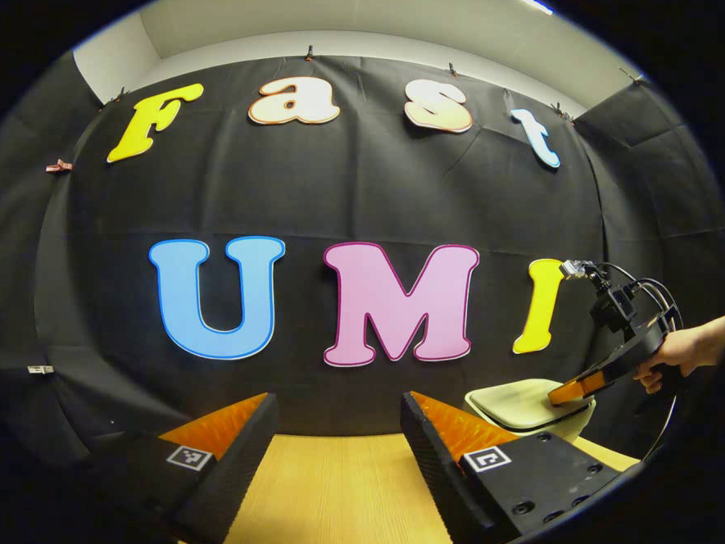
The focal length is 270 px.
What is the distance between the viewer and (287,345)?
0.53 metres

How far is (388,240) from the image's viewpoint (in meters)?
0.55

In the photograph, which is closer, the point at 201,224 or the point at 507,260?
the point at 201,224

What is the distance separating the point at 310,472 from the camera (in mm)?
431

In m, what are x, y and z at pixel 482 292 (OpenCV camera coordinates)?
(0.291, 0.055, 0.587)

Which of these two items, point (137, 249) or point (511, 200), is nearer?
point (137, 249)

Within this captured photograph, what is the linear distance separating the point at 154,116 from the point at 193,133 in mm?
221

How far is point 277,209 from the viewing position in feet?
1.69

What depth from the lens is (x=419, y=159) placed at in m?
0.56

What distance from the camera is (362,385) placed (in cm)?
56.1

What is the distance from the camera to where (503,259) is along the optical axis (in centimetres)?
59.4

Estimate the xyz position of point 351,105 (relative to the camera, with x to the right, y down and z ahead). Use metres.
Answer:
(-0.015, -0.474, 0.532)

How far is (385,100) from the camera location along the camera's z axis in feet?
1.79

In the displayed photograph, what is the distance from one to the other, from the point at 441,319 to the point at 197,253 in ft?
1.86

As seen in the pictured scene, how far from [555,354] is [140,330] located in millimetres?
1183

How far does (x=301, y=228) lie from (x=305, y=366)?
0.34 m
